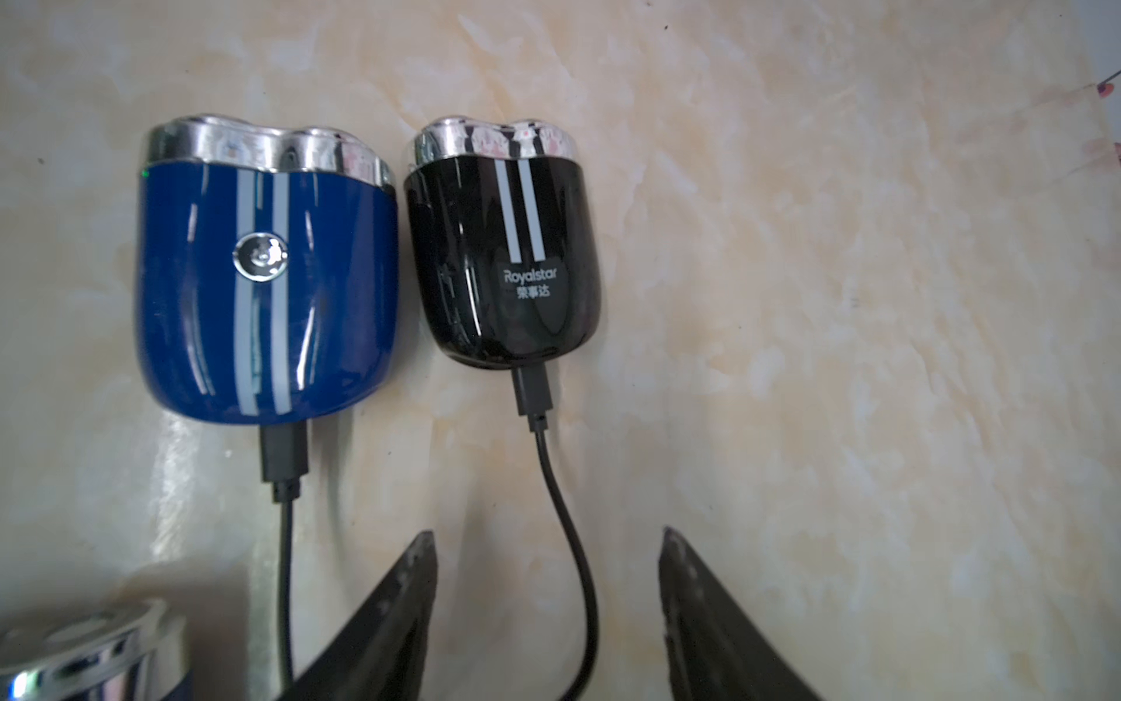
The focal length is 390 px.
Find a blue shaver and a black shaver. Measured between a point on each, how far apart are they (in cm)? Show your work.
Blue shaver: pixel (266, 273), depth ~ 8.7 cm
Black shaver: pixel (507, 254), depth ~ 10.7 cm
Difference across the image ~ 5.2 cm
Depth difference = 10.7 - 8.7 = 2.0 cm
Straight-line distance = sqrt(difference across the image**2 + depth difference**2) = sqrt(5.2**2 + 2.0**2) = 5.6 cm
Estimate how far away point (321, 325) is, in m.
0.09
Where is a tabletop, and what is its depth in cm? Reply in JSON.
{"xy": [849, 304], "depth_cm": 19.2}
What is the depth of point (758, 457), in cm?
16.0
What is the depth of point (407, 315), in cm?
12.6
